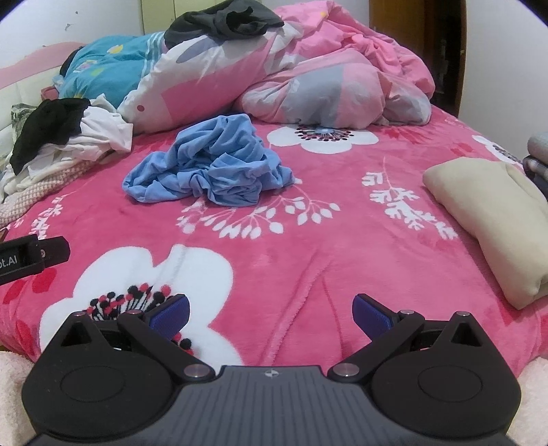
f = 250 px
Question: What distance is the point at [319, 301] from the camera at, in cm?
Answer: 20.0 cm

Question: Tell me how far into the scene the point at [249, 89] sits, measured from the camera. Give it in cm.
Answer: 55.5 cm

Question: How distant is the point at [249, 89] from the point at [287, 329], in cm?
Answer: 57.1 cm

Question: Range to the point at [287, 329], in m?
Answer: 0.182 m

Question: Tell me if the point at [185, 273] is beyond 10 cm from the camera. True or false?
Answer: True

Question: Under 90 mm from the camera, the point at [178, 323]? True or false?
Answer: False

